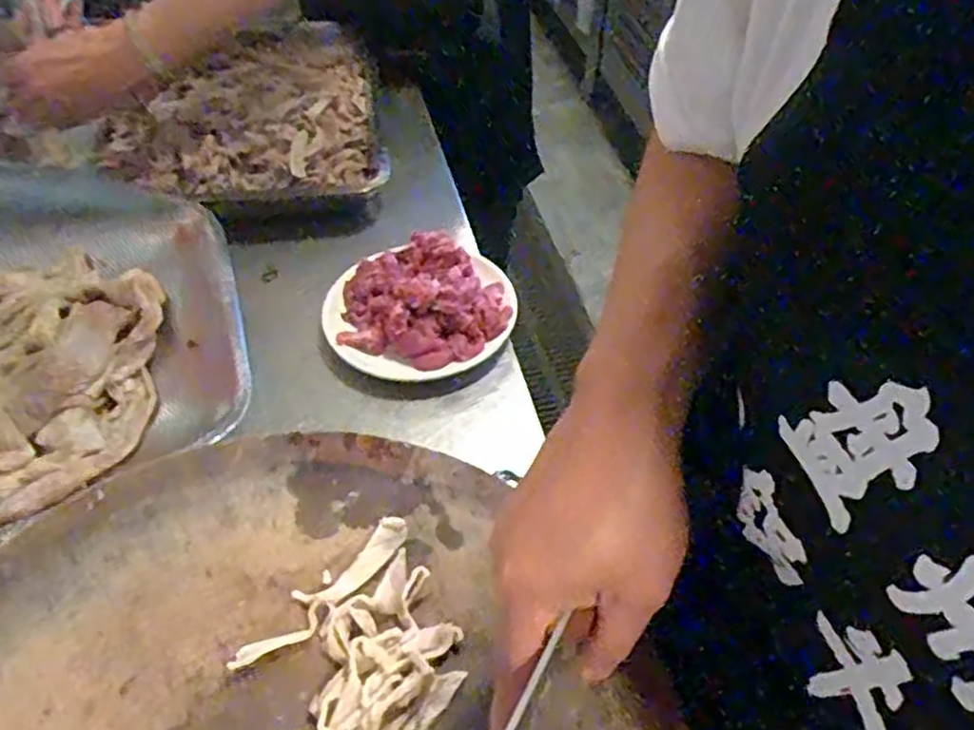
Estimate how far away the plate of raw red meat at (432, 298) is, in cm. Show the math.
Edge pixels: (321, 309), (517, 309)
Physical size ≈ 16.6 cm
Apparent size = 517 - 321 = 196 px
Focal length ≈ 750 px
Depth = focal length · physical size / apparent size = 750 · 16.6 / 196 = 63.5 cm
